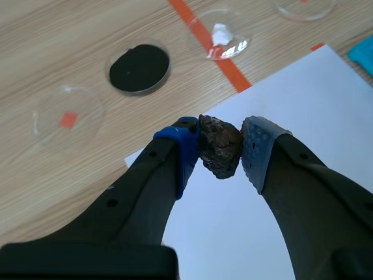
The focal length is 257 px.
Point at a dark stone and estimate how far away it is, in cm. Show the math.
Location: (219, 151)
Edges: (220, 120), (221, 179)
Apparent size = sqrt((221 - 220)^2 + (179 - 120)^2) = 59 px
Actual size ≈ 3.2 cm
Distance from the camera = focal length * actual size / apparent size = 257 * 3.2 / 59 = 13.9 cm
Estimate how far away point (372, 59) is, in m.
0.30
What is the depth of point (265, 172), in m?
0.12
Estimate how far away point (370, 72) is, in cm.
30.2
